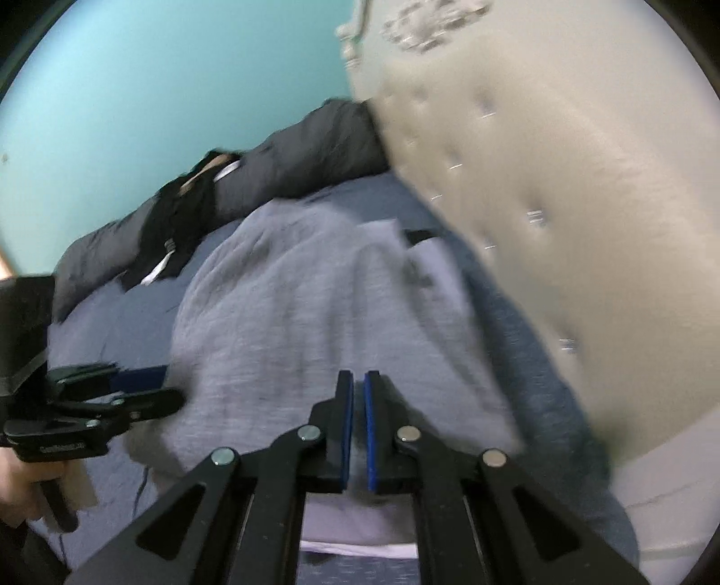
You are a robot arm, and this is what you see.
Compute the depth of point 523,190 in camera coordinates. [inches] Return JSON.
Answer: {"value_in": 9.1}
In this picture, how far from the camera is point 367,83? [inches] Return JSON.
Answer: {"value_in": 25.9}
Work out which of point 533,295 and point 307,187 is closer to the camera. Return JSON.
Answer: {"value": "point 533,295"}
Which one is more in the foreground, point 519,235 or point 378,132? Return JSON.
Answer: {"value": "point 519,235"}
